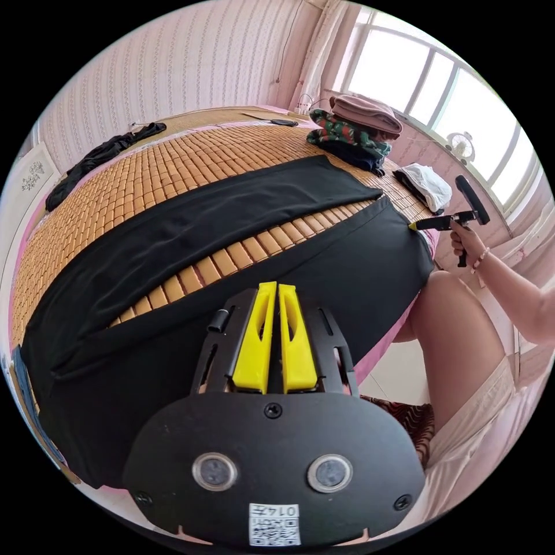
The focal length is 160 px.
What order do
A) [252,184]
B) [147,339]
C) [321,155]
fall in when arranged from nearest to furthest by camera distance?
1. [147,339]
2. [252,184]
3. [321,155]

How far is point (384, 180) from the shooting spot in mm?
548

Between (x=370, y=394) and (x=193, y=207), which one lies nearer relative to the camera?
(x=193, y=207)

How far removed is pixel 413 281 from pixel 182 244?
0.46 metres

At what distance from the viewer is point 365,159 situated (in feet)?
1.69

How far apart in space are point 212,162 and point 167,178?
0.448 feet

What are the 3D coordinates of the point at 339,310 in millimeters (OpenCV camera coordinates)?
(82, 38, 217)

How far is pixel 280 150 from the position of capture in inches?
18.56

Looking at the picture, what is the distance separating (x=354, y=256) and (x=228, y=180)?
32.8cm

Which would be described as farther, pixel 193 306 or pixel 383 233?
pixel 383 233

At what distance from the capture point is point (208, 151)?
0.41 m

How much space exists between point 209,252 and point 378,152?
791 millimetres

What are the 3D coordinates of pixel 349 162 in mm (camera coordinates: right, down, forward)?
(290, -506, 539)

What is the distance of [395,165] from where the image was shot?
32.35 inches

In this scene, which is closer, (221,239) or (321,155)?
(221,239)

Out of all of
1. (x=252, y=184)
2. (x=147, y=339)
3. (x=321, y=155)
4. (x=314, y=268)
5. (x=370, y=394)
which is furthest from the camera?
(x=370, y=394)

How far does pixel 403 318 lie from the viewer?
28.2 cm

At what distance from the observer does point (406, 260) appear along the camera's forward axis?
30.7 cm

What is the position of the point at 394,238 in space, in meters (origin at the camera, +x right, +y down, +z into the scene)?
(0.277, -0.108, 0.330)

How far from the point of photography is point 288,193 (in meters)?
0.34

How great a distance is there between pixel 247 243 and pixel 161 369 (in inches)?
8.54

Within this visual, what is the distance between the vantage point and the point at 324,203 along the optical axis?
332 mm

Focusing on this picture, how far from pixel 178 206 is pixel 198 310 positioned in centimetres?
23.1
